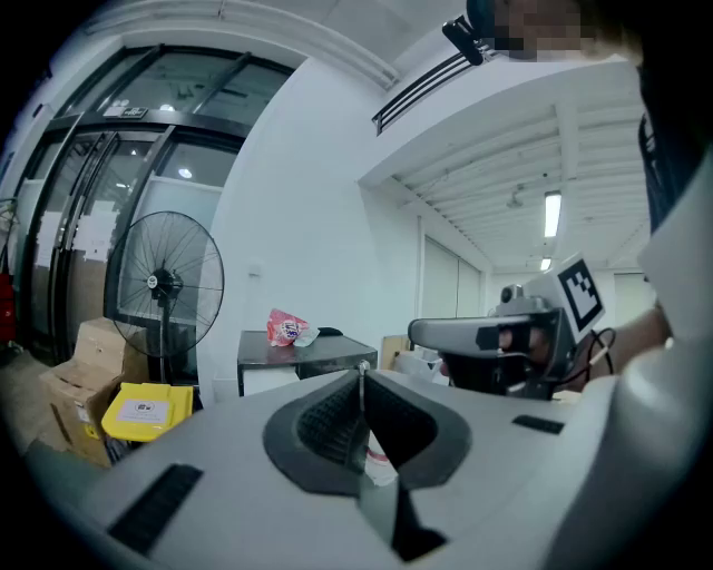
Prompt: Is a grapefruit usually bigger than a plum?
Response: Yes, a grapefruit is usually much bigger than a plum.

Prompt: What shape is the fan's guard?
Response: Round

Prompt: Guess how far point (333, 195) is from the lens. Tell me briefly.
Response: The distance between the lens and point (333, 195) is 1.56 m.

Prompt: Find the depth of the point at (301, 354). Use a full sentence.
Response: In this image, the depth of the point at (301, 354) is roughly 0.64 m.

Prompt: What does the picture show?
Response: A fisheye view from a gripper in a white-walled indoor space, with a second handheld device on the right and a fan and boxes on the left.

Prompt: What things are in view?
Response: A fan, cardboard boxes, a yellow-lidded bin, a table with a red and white package, glass doors, ceiling lights and a handheld device with a black and white marker.

